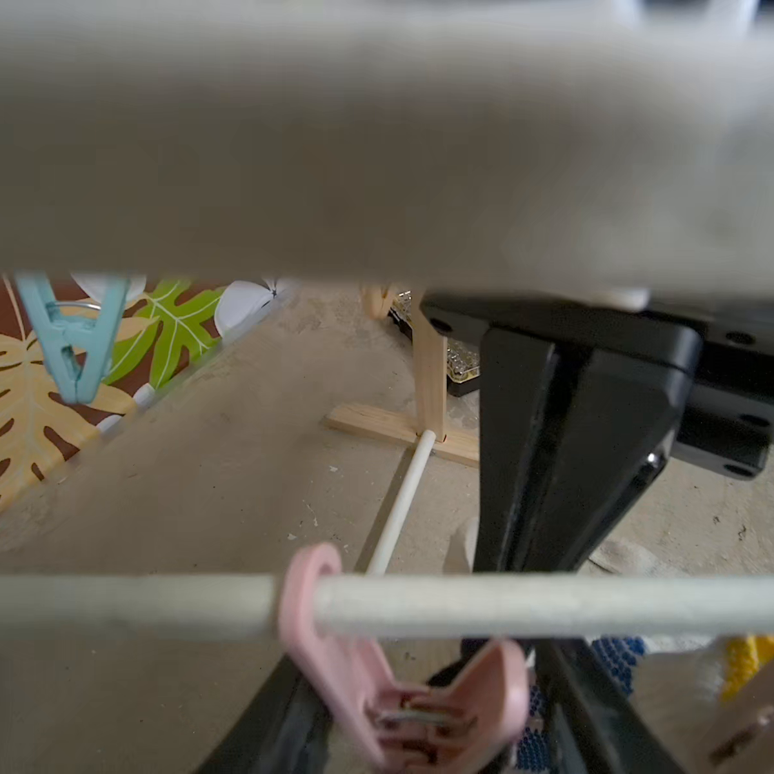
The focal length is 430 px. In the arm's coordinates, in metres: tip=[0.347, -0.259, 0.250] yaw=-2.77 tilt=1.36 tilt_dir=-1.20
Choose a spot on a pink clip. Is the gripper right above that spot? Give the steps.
Pink clip: pixel (487, 713)
Spot straight below the gripper: below the picture
Offset right in the picture ≈ 0.007 m
Offset up in the picture ≈ -0.019 m, ignoring height (the point only appears above the landing spot because of the viewpoint)
Picture right, in the arm's axes = (cos(yaw), sin(yaw)) = (cos(-2.77), sin(-2.77)) = (-0.932, -0.363)
Picture up, in the arm's axes = (-sin(yaw), cos(yaw)) = (0.363, -0.932)
Move = offset right * picture right + offset up * picture up = 0.007 * (-0.932, -0.363) + (-0.019) * (0.363, -0.932) = (-0.013, 0.015) m
New position = tip + move = (0.347, -0.259) + (-0.013, 0.015) = (0.334, -0.244) m
Length of the move = sqrt((-0.013)^2 + 0.015^2) = 0.01985 m
Lined up (within 0.02 m)? 0.01985 < 0.02, so yes
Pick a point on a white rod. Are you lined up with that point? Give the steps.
White rod: pixel (402, 506)
Spot straight below the gripper: below the picture
Offset right in the picture ≈ -0.036 m
Offset up in the picture ≈ 0.191 m
Picture right, in the arm's axes = (cos(yaw), sin(yaw)) = (cos(-2.77), sin(-2.77)) = (-0.932, -0.363)
Picture up, in the arm's axes = (-sin(yaw), cos(yaw)) = (0.363, -0.932)
Move = offset right * picture right + offset up * picture up = -0.036 * (-0.932, -0.363) + 0.191 * (0.363, -0.932) = (0.103, -0.165) m
New position = tip + move = (0.347, -0.259) + (0.103, -0.165) = (0.450, -0.424) m
Length of the move = sqrt(0.103^2 + (-0.165)^2) = 0.195 m
Lined up (within 0.02 m)? 0.195 >= 0.02, so no
